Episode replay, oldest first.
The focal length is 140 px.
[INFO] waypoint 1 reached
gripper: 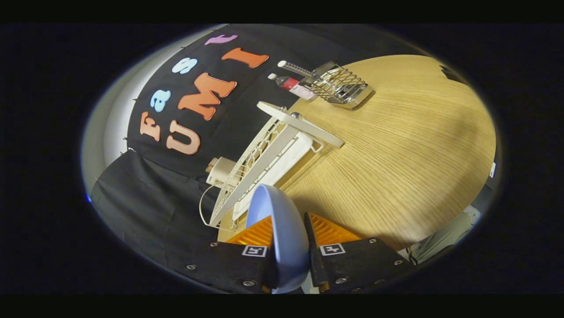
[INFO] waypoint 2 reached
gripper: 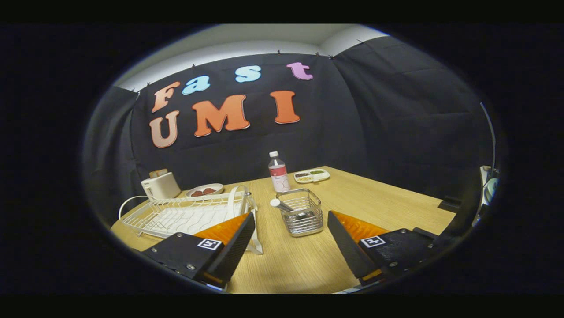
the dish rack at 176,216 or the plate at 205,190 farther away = The plate
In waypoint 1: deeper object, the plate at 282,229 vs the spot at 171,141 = The spot at 171,141
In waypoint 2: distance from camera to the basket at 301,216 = 27.0 centimeters
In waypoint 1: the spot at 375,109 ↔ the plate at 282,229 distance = 20.5 centimeters
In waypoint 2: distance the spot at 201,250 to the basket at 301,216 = 23.1 centimeters
